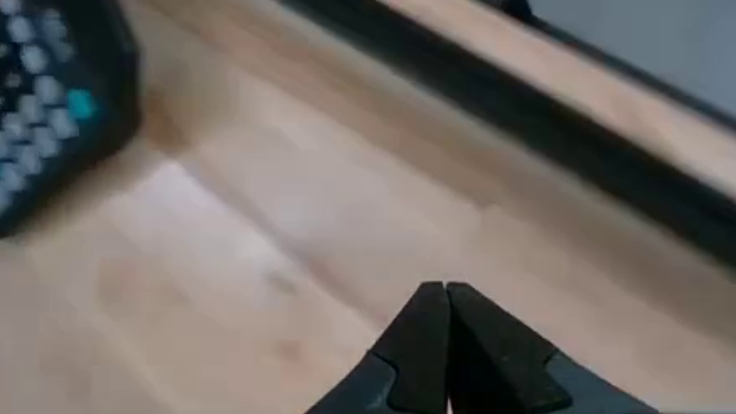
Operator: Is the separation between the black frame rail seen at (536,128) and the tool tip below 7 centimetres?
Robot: Nope.
